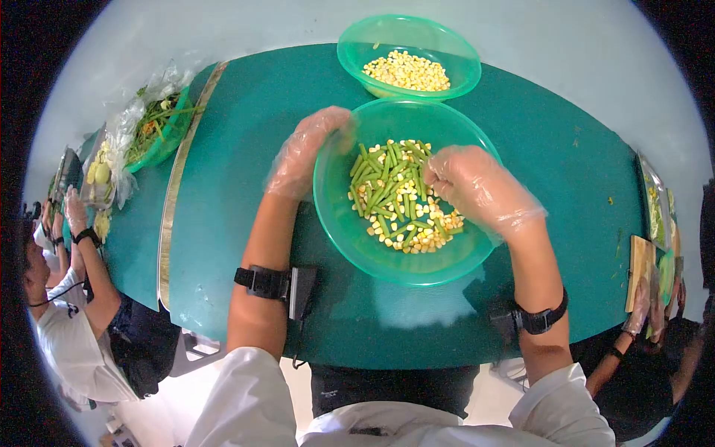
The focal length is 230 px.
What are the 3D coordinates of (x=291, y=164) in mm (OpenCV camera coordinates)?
(-91, -83, 243)

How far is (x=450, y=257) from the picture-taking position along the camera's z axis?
1.009ft

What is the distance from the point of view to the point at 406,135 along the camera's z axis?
32.4 cm

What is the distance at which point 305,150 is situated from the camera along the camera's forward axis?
9.28 inches

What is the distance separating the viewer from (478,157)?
8.17 inches

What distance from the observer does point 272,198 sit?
9.96 inches

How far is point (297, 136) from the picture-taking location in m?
0.234

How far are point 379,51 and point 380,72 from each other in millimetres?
68

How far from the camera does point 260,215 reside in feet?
0.835

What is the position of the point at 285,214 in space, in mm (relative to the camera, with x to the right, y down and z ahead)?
(-101, -26, 261)

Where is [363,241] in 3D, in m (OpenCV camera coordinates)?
(-0.009, 0.007, 0.305)

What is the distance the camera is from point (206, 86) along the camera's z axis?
0.344 meters

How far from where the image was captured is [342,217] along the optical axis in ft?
1.003
